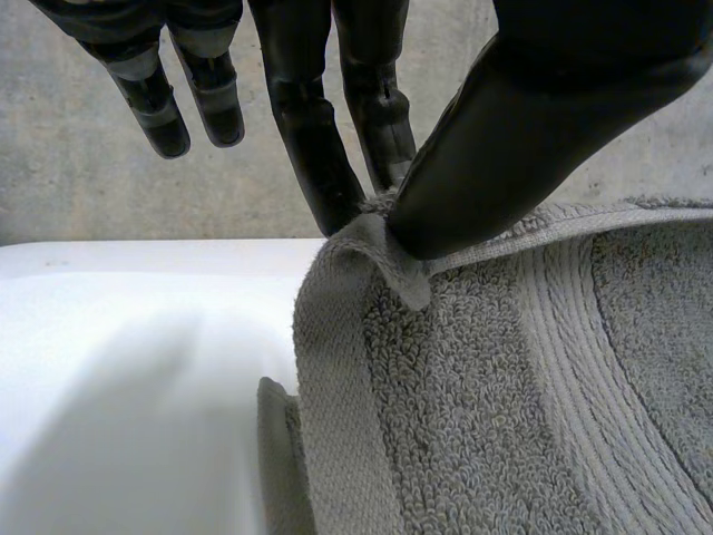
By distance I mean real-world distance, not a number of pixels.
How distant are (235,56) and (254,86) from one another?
0.119ft

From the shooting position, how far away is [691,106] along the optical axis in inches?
25.09

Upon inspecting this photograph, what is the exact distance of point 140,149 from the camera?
49.6cm

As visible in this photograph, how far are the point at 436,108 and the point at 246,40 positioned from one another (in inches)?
9.45

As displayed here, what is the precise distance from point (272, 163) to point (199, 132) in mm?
89

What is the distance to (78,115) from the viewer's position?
0.471m

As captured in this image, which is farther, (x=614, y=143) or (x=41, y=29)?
(x=614, y=143)

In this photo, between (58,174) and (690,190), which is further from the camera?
(690,190)

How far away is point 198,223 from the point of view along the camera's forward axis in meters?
0.534

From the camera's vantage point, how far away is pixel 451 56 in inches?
21.24

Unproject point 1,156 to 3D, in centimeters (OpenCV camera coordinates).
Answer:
(-38.4, -12.4, 46.8)

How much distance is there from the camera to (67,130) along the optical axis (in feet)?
1.553

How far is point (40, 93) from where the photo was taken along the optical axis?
45.8 cm

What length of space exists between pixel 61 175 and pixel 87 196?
33 mm

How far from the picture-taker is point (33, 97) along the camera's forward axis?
45.7 centimetres

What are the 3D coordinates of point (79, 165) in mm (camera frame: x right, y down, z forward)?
(-312, -119, 487)

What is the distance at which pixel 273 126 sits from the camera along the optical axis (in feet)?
1.702

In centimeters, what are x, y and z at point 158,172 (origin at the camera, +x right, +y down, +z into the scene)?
(-23.1, -11.5, 50.7)

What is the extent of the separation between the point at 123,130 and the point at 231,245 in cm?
17.3

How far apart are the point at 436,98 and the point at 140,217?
1.282 ft
